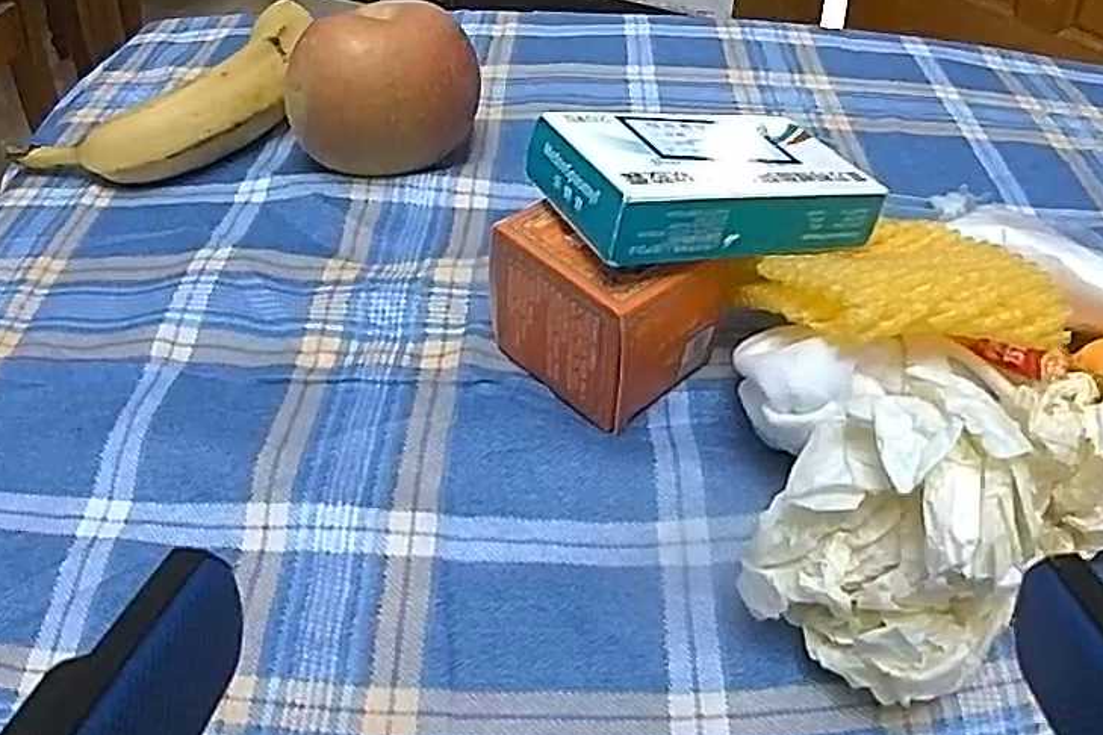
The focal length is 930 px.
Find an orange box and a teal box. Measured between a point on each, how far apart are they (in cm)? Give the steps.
Orange box: at (601, 333), depth ≈ 23.1 cm
Teal box: at (707, 185), depth ≈ 22.9 cm
Offset in the image plane ≈ 4.5 cm
Depth offset = 23.1 - 22.9 = 0.2 cm
Straight-line distance = √(offset in the image plane² + depth offset²) = √(4.5² + 0.2²) = 4.5 cm
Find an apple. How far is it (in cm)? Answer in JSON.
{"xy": [383, 86], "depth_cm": 30.6}
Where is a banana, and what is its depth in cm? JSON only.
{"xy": [179, 124], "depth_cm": 31.8}
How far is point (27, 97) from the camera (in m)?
0.98
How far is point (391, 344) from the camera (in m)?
0.27
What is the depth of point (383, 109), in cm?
30.9
